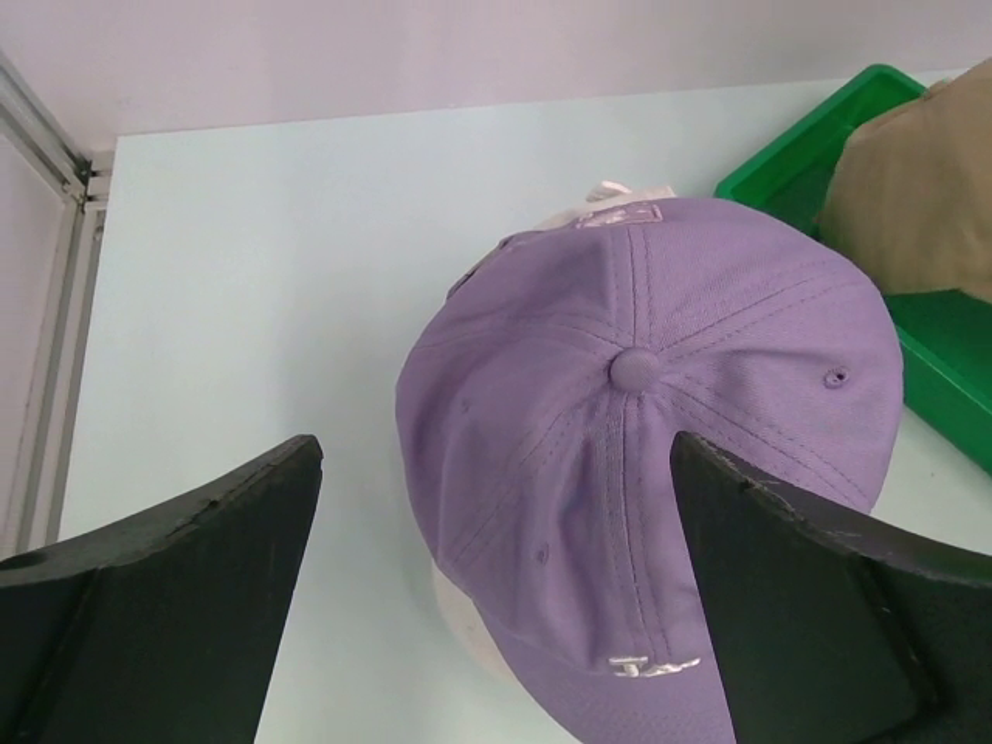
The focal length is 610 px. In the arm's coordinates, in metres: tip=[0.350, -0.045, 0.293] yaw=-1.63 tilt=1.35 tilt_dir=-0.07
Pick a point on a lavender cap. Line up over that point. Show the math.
Lavender cap: pixel (651, 451)
Where the gripper would land: (491, 510)
Error right in the picture ~ 0.048 m
Error up in the picture ~ 0.010 m
Picture right, in the arm's axes = (cos(yaw), sin(yaw)) = (cos(-1.63), sin(-1.63)) = (-0.059, -0.998)
Picture up, in the arm's axes = (-sin(yaw), cos(yaw)) = (0.998, -0.059)
Move = error right * picture right + error up * picture up = 0.048 * (-0.059, -0.998) + 0.010 * (0.998, -0.059) = (0.007, -0.048) m
Goal = tip + move = (0.350, -0.045) + (0.007, -0.048) = (0.357, -0.093) m
Length of the move = sqrt(0.007**2 + (-0.048)**2) = 0.049 m
Lined up before the move (within 0.02 m)? 0.049 >= 0.02, so no
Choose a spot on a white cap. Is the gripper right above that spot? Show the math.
White cap: pixel (462, 616)
Where the gripper would land: (491, 510)
Error right in the picture ~ -0.016 m
Error up in the picture ~ -0.015 m
Picture right, in the arm's axes = (cos(yaw), sin(yaw)) = (cos(-1.63), sin(-1.63)) = (-0.059, -0.998)
Picture up, in the arm's axes = (-sin(yaw), cos(yaw)) = (0.998, -0.059)
Move = error right * picture right + error up * picture up = -0.016 * (-0.059, -0.998) + (-0.015) * (0.998, -0.059) = (-0.014, 0.017) m
Goal = tip + move = (0.350, -0.045) + (-0.014, 0.017) = (0.336, -0.028) m
Length of the move = sqrt((-0.014)**2 + 0.017**2) = 0.022 m
Lined up (within 0.02 m)? 0.022 >= 0.02, so no
